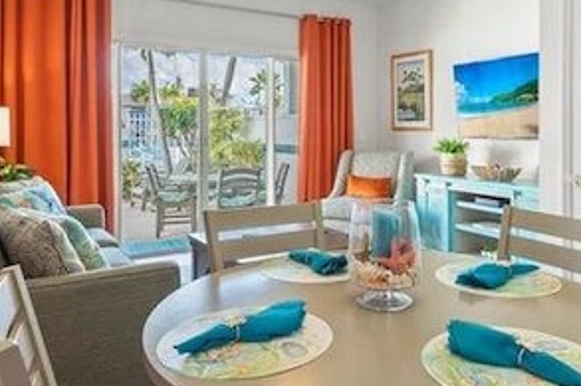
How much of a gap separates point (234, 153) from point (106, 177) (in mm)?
1312

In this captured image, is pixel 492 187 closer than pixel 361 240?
No

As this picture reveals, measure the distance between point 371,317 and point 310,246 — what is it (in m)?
0.81

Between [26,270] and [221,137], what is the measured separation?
332cm

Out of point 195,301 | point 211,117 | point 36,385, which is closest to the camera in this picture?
point 36,385

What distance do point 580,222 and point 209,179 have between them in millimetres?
4090

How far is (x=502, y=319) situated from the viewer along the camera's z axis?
4.02 feet

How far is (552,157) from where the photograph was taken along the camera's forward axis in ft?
9.48

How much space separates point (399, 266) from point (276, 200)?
15.3ft

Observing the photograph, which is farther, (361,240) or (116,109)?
(116,109)

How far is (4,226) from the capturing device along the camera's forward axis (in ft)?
7.70

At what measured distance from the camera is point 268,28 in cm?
538

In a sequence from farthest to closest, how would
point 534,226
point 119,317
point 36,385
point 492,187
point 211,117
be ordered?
point 211,117 > point 492,187 > point 119,317 > point 534,226 > point 36,385

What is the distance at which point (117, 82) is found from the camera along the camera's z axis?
192 inches

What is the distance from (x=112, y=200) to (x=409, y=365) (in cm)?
407

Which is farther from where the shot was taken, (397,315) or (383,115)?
(383,115)

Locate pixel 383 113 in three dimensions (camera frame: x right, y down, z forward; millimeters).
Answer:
(1050, -889, 5975)

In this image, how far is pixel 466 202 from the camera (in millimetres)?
4515

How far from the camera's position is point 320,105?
18.4 feet

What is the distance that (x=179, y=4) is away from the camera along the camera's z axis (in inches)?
196

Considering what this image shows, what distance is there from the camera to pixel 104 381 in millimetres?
2333

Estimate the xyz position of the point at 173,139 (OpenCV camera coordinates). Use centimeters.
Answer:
(-105, -53, 529)

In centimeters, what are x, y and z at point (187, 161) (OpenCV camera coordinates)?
(-93, -33, 536)
